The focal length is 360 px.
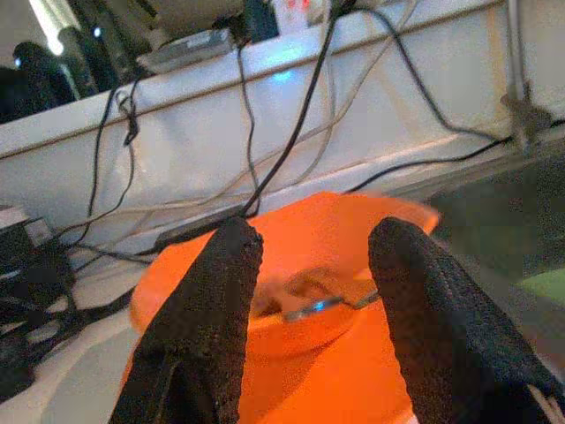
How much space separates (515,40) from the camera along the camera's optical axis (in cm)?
45.9

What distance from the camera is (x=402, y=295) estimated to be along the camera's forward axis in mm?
81

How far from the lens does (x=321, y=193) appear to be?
318 mm

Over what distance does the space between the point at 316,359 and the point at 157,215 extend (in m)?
0.386

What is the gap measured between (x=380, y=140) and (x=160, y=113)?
1.054ft

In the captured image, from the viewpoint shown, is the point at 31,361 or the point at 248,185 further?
the point at 248,185

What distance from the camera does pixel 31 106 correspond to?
522 mm

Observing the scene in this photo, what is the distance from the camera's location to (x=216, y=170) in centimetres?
51.9

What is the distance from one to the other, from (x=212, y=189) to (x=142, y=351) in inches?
18.75

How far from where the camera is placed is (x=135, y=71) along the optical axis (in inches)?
19.95

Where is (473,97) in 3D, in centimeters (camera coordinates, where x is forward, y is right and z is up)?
(52.6, 27.7, 17.2)

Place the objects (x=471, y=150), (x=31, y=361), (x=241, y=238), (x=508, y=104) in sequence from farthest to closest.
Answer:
(x=471, y=150) → (x=508, y=104) → (x=31, y=361) → (x=241, y=238)

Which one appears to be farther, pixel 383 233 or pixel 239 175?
pixel 239 175

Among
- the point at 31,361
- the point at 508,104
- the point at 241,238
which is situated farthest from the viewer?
the point at 508,104

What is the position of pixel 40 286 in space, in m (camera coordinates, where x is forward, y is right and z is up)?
(0.433, -0.304, -0.091)

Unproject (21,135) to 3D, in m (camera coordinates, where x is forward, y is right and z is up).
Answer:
(0.485, -0.367, 0.107)

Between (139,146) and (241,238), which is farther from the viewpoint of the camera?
(139,146)

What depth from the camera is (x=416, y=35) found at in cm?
49.5

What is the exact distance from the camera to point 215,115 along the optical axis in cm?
50.0

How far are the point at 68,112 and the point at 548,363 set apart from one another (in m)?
0.563

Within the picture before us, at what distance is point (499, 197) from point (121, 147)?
0.518 m

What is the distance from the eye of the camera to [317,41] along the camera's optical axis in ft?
1.547

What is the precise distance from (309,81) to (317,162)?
11.5 centimetres
